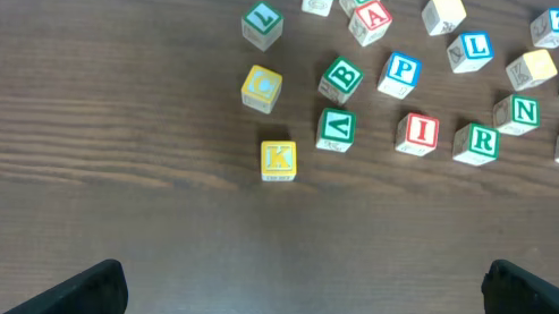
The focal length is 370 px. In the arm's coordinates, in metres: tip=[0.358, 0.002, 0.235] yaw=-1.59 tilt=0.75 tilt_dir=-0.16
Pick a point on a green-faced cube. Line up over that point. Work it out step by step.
Green-faced cube: at (262, 20)
Spot straight below the gripper: (265, 265)
Gap right in the picture ≈ -0.012 m
Gap up in the picture ≈ 0.225 m
Picture right, in the arm's axes = (cos(yaw), sin(yaw)) = (cos(-1.59), sin(-1.59)) = (-0.019, -1.000)
Picture up, in the arm's axes = (-sin(yaw), cos(yaw)) = (1.000, -0.019)
Move = gap right * picture right + gap up * picture up = -0.012 * (-0.019, -1.000) + 0.225 * (1.000, -0.019) = (0.225, 0.008) m
New position = tip + move = (0.358, 0.002) + (0.225, 0.008) = (0.583, 0.010) m
Distance to move = sqrt(0.225^2 + 0.008^2) = 0.225 m
Lined up before the move (within 0.02 m)? 0.225 >= 0.02, so no
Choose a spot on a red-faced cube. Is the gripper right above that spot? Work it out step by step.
Red-faced cube: at (416, 135)
Spot straight below the gripper: (265, 265)
Gap right in the picture ≈ 0.134 m
Gap up in the picture ≈ 0.117 m
Picture right, in the arm's axes = (cos(yaw), sin(yaw)) = (cos(-1.59), sin(-1.59)) = (-0.019, -1.000)
Picture up, in the arm's axes = (-sin(yaw), cos(yaw)) = (1.000, -0.019)
Move = gap right * picture right + gap up * picture up = 0.134 * (-0.019, -1.000) + 0.117 * (1.000, -0.019) = (0.114, -0.136) m
New position = tip + move = (0.358, 0.002) + (0.114, -0.136) = (0.472, -0.134) m
Distance to move = sqrt(0.114^2 + (-0.136)^2) = 0.177 m
Lined up (within 0.02 m)? 0.177 >= 0.02, so no
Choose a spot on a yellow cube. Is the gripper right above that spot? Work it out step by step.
Yellow cube: at (262, 84)
Spot straight below the gripper: (265, 265)
Gap right in the picture ≈ -0.010 m
Gap up in the picture ≈ 0.159 m
Picture right, in the arm's axes = (cos(yaw), sin(yaw)) = (cos(-1.59), sin(-1.59)) = (-0.019, -1.000)
Picture up, in the arm's axes = (-sin(yaw), cos(yaw)) = (1.000, -0.019)
Move = gap right * picture right + gap up * picture up = -0.010 * (-0.019, -1.000) + 0.159 * (1.000, -0.019) = (0.159, 0.007) m
New position = tip + move = (0.358, 0.002) + (0.159, 0.007) = (0.517, 0.009) m
Distance to move = sqrt(0.159^2 + 0.007^2) = 0.159 m
Lined up (within 0.02 m)? 0.159 >= 0.02, so no
